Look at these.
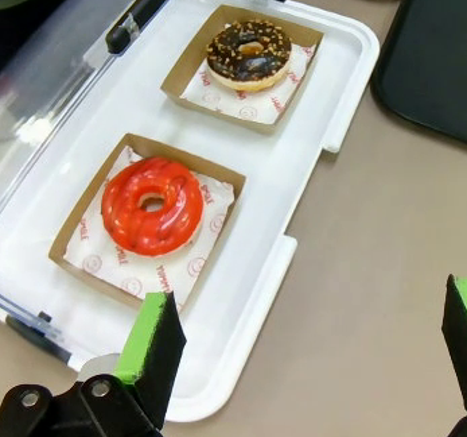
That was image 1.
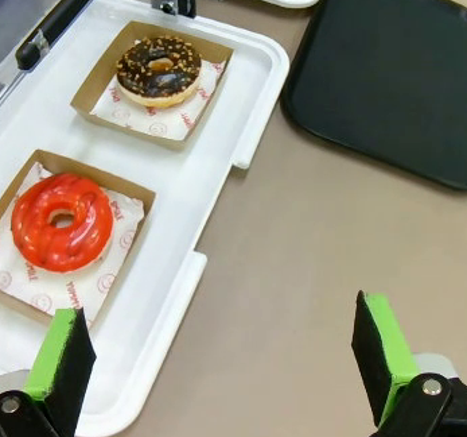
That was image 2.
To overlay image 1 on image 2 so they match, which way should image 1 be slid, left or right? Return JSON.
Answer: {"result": "left"}
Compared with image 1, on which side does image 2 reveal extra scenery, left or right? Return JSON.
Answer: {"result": "right"}
